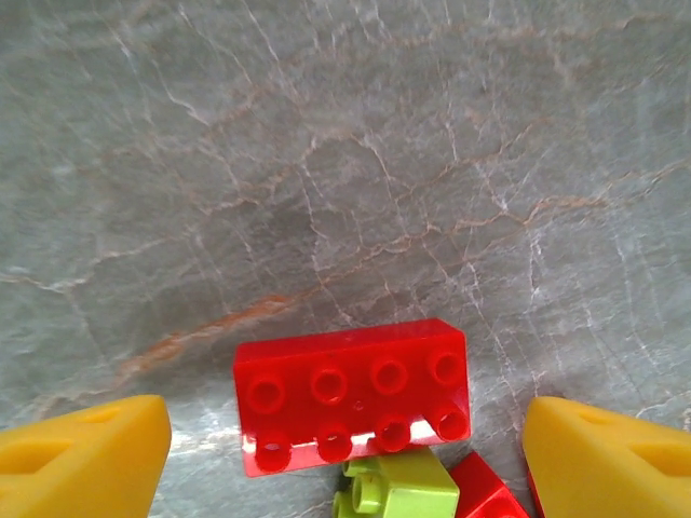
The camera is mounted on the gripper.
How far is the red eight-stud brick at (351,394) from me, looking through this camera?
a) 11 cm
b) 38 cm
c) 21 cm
a)
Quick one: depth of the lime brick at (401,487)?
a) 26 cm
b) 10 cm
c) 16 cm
b)
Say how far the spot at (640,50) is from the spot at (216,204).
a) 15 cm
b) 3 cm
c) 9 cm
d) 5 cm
a)
